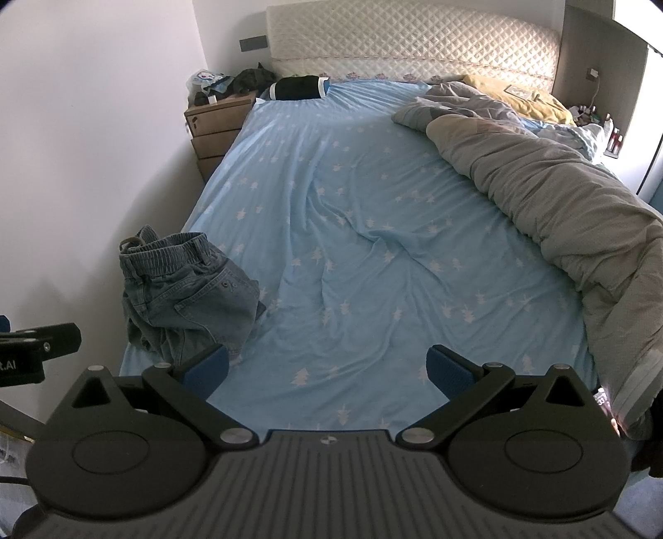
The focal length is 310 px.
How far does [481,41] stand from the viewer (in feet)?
3.747

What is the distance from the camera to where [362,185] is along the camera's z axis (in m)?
0.822

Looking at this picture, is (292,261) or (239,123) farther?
(239,123)

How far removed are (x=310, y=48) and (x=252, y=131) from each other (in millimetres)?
691

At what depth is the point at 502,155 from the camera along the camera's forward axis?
60.7cm

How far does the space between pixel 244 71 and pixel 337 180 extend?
112.2 centimetres

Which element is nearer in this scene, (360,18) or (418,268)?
(418,268)

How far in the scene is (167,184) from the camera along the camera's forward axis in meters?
1.348

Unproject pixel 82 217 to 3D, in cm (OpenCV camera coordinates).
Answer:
(-88.5, -18.5, 84.4)

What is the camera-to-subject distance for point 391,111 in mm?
1157

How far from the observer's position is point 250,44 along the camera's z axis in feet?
4.653

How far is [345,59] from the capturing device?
137.9 cm

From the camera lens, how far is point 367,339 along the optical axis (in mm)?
530

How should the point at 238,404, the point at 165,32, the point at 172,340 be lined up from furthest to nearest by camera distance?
the point at 165,32 > the point at 172,340 > the point at 238,404

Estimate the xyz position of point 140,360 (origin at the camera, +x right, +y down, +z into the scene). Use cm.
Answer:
(-38.0, 18.7, 52.5)

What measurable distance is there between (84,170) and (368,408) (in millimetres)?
1173

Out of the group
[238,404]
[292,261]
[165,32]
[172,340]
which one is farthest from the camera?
[165,32]

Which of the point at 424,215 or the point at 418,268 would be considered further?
the point at 424,215

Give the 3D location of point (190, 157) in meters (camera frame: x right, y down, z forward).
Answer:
(-0.758, -0.620, 1.520)

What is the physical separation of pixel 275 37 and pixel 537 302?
171.2 centimetres

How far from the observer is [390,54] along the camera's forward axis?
131.8 centimetres

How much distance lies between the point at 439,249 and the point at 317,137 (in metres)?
0.645

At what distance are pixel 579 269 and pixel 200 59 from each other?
78.92 inches
